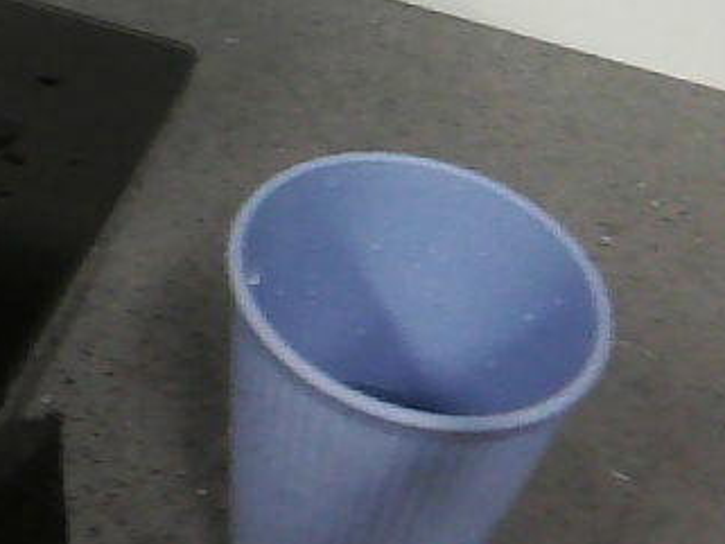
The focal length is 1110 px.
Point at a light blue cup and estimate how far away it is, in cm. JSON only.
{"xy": [423, 319], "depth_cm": 29.3}
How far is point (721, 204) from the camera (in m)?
0.501
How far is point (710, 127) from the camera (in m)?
0.548
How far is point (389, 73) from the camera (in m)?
0.506
